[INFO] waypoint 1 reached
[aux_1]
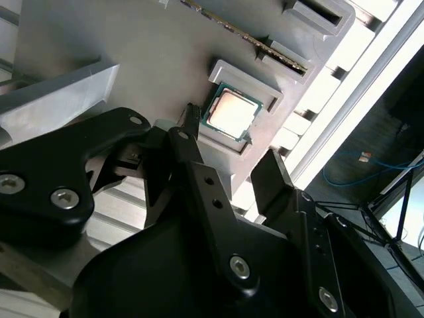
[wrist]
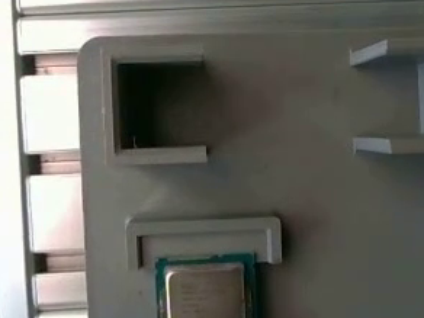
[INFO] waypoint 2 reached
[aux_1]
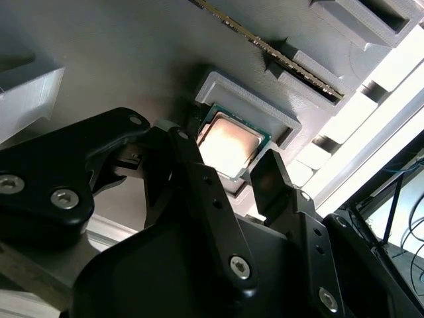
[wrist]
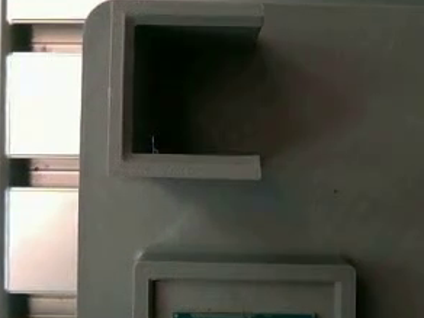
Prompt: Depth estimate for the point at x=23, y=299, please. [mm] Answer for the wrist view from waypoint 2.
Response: 176 mm.

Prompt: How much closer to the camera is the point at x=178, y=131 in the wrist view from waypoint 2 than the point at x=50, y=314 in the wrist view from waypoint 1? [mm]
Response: 74 mm.

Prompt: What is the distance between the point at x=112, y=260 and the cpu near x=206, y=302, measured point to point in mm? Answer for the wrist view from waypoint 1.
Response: 41 mm.

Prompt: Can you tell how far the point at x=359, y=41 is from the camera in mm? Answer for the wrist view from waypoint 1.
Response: 228 mm.

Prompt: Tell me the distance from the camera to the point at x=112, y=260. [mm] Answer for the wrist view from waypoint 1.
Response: 228 mm.

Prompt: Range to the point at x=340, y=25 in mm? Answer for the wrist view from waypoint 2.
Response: 162 mm.

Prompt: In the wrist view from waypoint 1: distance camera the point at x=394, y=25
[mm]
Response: 236 mm.

